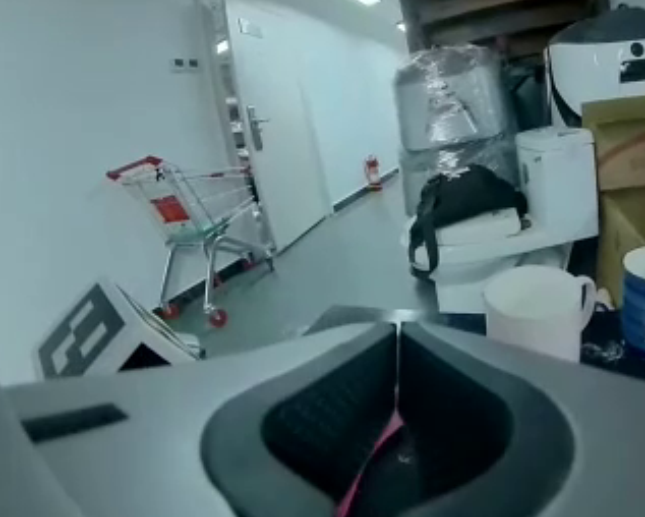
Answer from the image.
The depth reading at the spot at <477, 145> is 1.07 metres.
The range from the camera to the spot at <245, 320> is 1.70 metres.
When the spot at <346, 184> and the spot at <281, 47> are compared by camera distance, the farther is the spot at <346, 184>.
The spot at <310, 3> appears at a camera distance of 2.61 metres.
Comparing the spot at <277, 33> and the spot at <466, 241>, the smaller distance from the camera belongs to the spot at <466, 241>.
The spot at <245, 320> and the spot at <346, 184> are 2.13 metres apart.
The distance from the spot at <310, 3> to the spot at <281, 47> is 0.92 metres.
